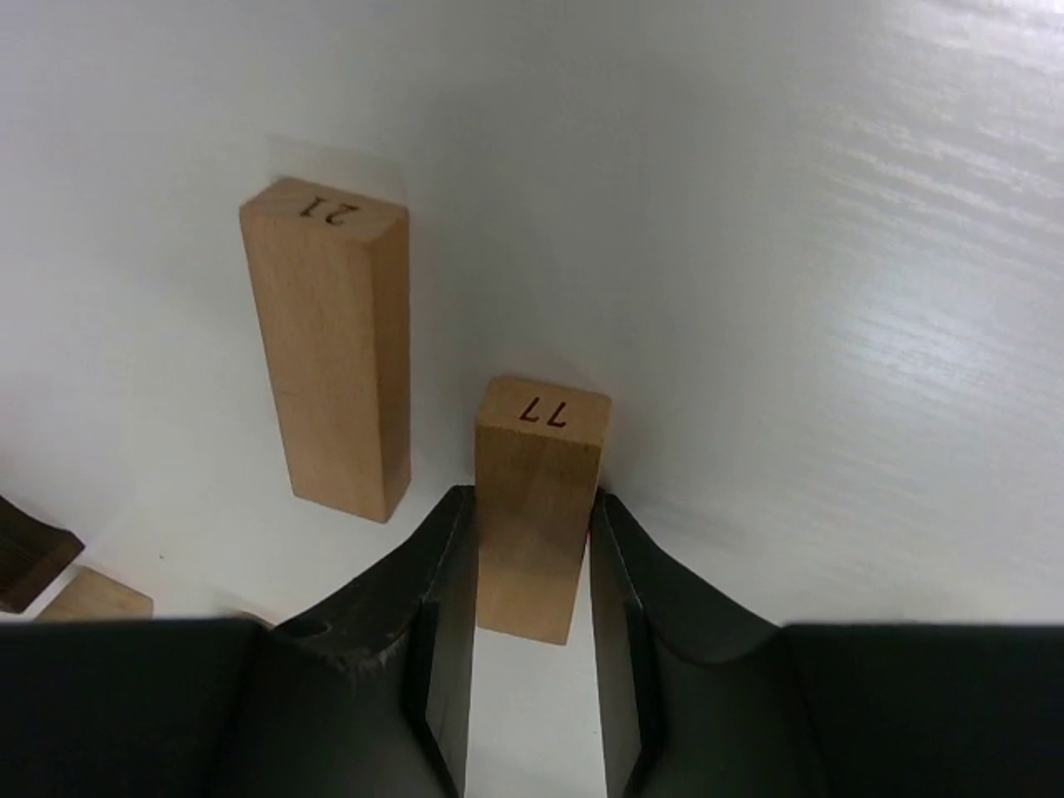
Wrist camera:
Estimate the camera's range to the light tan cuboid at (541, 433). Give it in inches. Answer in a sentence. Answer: Measured from the camera, the light tan cuboid at (541, 433) is 4.7 inches away.
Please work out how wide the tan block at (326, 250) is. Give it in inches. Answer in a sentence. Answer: To fit around the tan block at (326, 250), the fingers should spread 1.0 inches.
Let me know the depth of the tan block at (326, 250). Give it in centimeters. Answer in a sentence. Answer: The camera is separated from the tan block at (326, 250) by 10.7 centimeters.
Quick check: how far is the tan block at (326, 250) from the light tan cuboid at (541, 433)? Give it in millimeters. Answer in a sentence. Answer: The actual distance between the tan block at (326, 250) and the light tan cuboid at (541, 433) is close to 48 millimeters.
